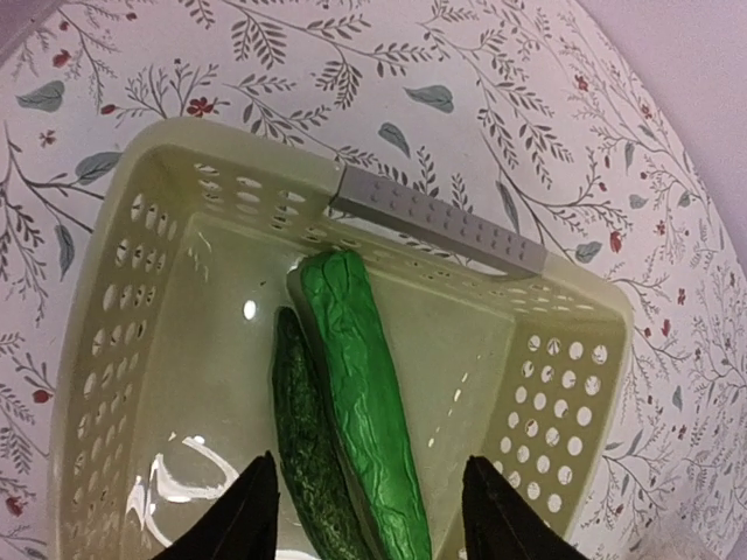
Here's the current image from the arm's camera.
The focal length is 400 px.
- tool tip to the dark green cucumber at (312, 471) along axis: 1.8 in
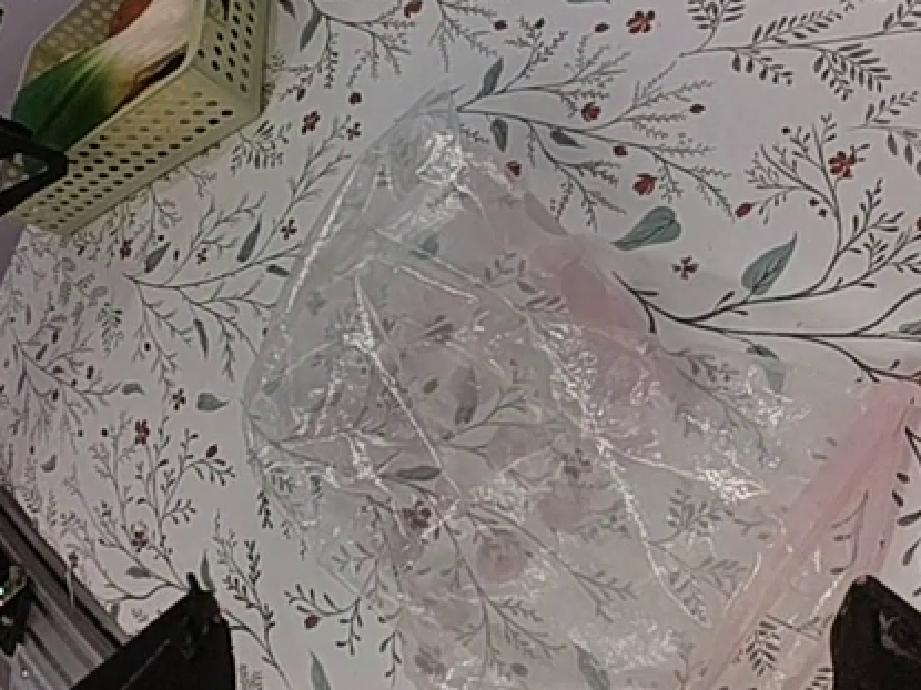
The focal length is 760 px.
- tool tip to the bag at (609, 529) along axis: 6.7 in
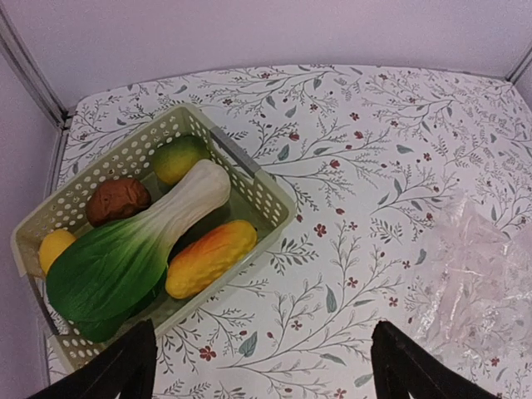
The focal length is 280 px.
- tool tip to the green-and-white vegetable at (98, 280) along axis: 4.5 in
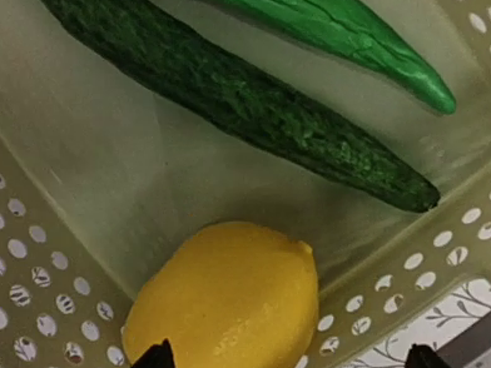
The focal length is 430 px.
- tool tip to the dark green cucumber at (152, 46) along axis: 3.2 in
